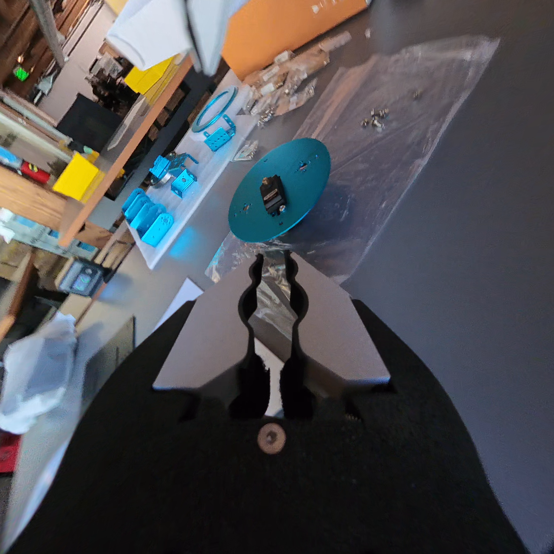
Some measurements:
depth at the point at (x=283, y=357) = 7.4 inches
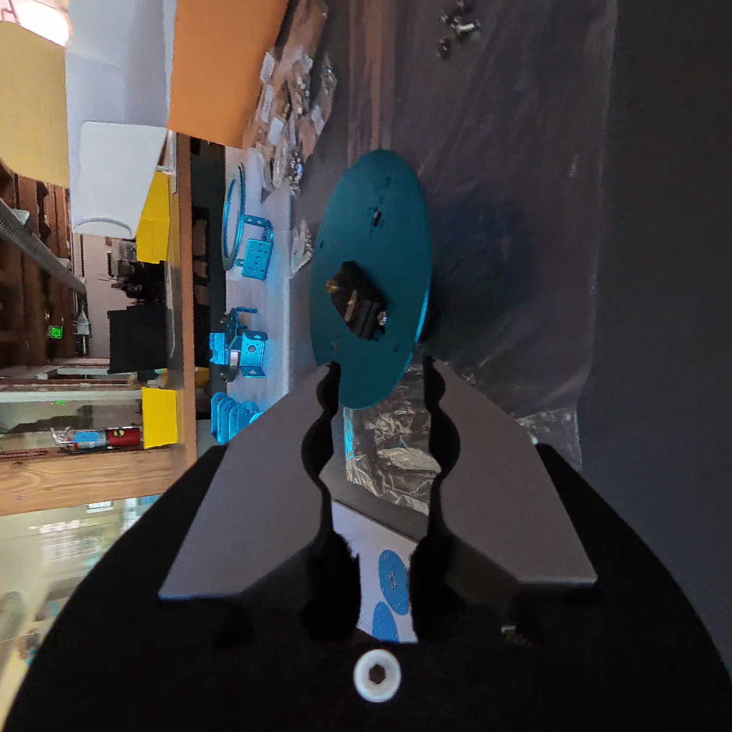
depth at the point at (x=433, y=561) = 7.2 inches
